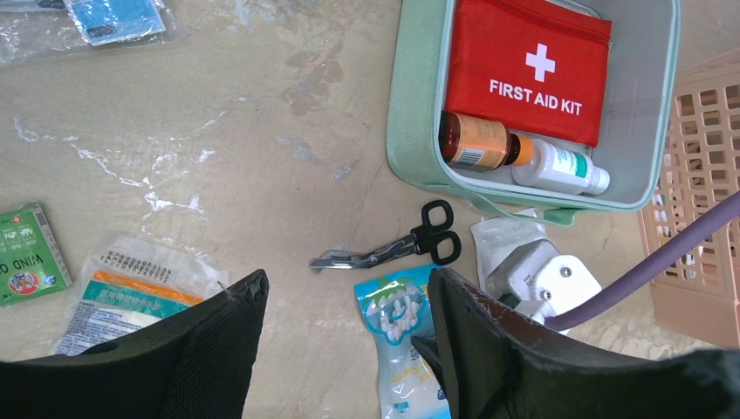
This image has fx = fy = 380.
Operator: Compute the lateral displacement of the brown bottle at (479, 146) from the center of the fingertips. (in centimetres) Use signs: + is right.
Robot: +9.4
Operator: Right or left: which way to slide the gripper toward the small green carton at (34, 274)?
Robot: left
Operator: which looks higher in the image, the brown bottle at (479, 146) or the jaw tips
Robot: the brown bottle at (479, 146)
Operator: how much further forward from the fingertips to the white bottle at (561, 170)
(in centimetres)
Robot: 18.2
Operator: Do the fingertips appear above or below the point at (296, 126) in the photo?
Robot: below
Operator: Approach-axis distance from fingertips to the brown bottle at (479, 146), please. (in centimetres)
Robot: 16.9
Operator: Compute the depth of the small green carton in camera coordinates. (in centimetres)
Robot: 23.7
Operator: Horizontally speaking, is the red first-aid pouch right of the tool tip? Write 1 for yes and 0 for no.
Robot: 1
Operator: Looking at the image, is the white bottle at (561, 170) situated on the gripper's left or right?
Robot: right
